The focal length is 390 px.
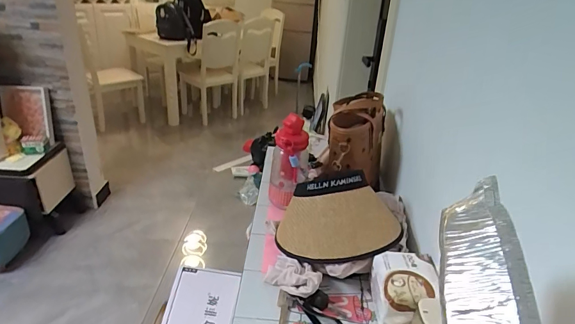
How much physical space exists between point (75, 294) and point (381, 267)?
1894mm

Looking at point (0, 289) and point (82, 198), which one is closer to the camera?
point (0, 289)

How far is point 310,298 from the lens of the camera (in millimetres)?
603

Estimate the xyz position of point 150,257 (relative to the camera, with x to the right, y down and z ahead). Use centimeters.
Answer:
(-77.0, 53.5, 218.6)

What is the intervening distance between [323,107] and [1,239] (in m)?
2.10

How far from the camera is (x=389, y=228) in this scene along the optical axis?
26.85 inches

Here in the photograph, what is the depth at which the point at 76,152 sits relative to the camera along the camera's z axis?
8.014ft

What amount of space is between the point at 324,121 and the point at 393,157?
77.64 inches

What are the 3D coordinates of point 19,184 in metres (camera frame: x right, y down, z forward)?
(-1.458, 0.120, 2.112)

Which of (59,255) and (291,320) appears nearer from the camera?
(291,320)

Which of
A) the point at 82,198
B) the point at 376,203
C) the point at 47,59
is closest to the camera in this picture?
the point at 376,203

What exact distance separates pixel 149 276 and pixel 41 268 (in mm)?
614

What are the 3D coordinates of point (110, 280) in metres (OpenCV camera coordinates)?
(-0.937, 0.625, 2.055)

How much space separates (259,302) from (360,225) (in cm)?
20.5

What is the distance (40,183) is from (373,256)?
2182 mm

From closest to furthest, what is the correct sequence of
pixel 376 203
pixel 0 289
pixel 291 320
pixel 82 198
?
pixel 291 320, pixel 376 203, pixel 0 289, pixel 82 198

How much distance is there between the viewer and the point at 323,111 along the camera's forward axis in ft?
9.31

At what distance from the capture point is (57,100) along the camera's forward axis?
2262mm

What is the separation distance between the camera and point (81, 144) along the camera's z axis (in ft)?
7.98

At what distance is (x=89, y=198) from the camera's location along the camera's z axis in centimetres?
260.3

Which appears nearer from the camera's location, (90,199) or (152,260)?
(152,260)

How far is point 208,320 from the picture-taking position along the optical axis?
1.15 metres

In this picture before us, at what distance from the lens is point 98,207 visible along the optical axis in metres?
2.60
